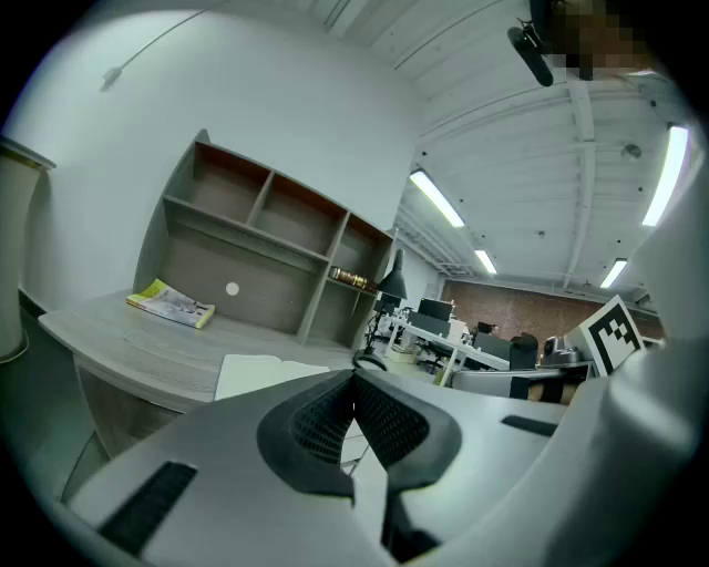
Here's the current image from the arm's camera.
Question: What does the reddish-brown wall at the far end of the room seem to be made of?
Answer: It seems to be made of brick.

Question: Taking depth into account, what's the distance between the point at (228,234) and the notebook at (260,371)?
Answer: Approx. 1.6 ft

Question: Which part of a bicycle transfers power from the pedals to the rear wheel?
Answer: The chain usually carries power from the pedals to the rear wheel.

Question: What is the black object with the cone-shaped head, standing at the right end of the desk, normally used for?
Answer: It is a lamp, normally used to light up a work area.

Question: Looking at this photo, what's the depth of the notebook at (260,371)?
Answer: Approx. 1.1 ft

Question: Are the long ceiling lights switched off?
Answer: No, the ceiling lights are glowing.

